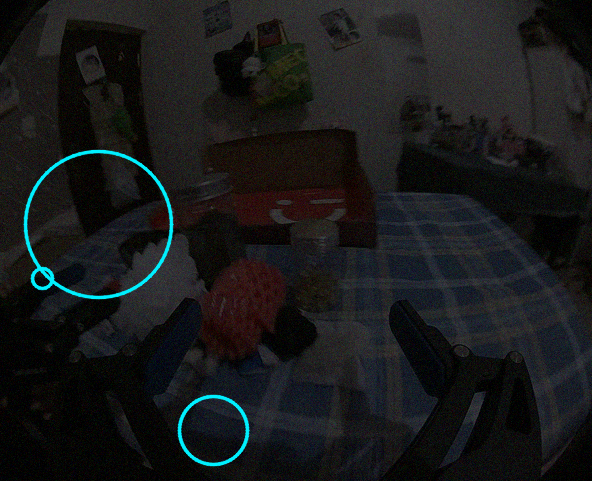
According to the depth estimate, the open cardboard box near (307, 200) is 0.467 m from the camera.
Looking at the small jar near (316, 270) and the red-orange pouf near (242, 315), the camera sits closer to the red-orange pouf.
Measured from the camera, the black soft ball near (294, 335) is 0.155 m away.
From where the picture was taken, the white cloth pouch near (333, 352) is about 0.151 m away.
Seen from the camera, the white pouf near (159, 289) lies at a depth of 0.139 m.
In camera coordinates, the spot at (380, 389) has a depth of 0.125 m.
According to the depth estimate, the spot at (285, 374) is 0.148 m from the camera.
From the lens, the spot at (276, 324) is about 0.162 m away.
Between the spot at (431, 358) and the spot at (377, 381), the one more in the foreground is the spot at (431, 358).
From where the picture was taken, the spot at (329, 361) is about 0.145 m away.
